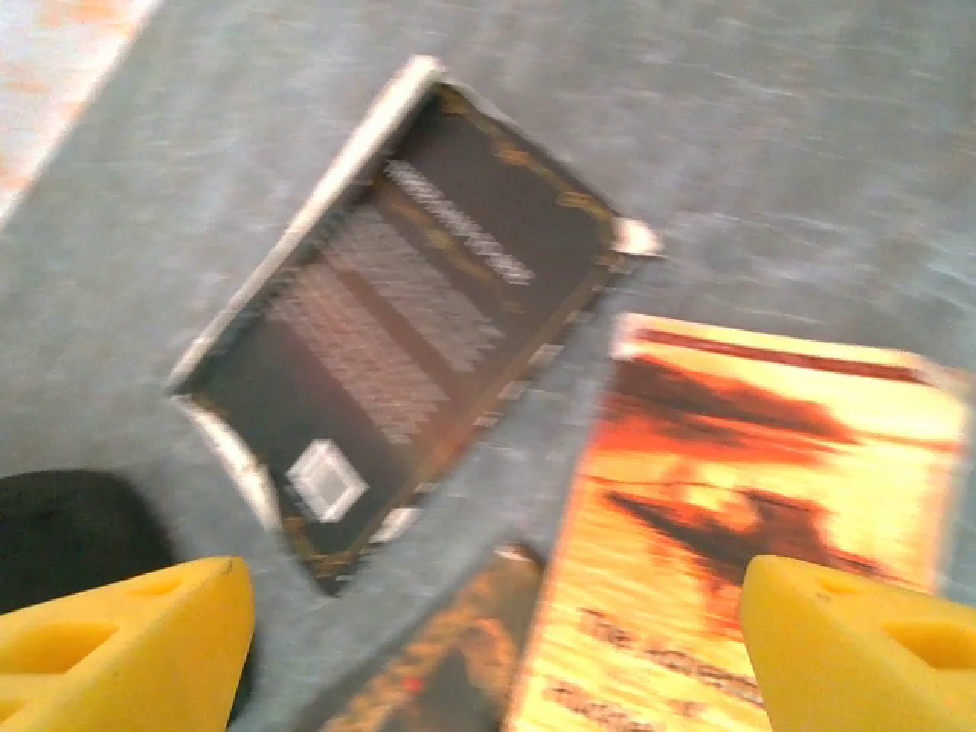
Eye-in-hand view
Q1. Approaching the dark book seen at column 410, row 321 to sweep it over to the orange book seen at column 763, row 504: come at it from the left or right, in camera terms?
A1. Left.

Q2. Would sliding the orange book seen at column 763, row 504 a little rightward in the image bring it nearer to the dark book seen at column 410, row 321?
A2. No.

